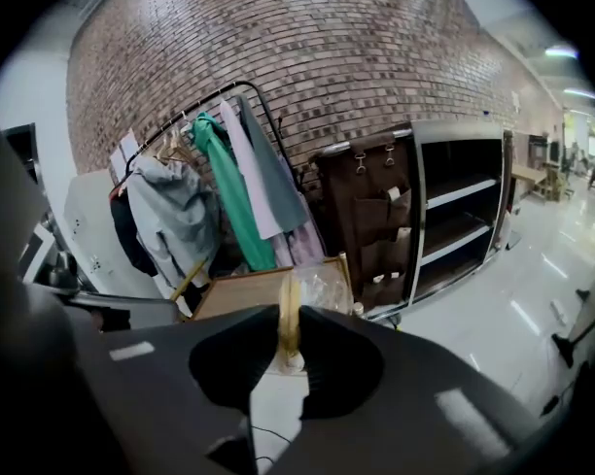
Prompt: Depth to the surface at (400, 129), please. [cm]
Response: 35.0 centimeters, roughly.

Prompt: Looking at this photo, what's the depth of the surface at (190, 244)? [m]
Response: Estimated at 0.731 meters.

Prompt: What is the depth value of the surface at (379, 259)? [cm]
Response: About 57.5 centimeters.

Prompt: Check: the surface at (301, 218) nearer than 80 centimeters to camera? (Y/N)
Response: Y.

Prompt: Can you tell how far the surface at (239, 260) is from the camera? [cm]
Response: The surface at (239, 260) sits about 115.3 centimeters away.

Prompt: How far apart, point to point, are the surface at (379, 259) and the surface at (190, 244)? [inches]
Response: Roughly 38.6 inches.

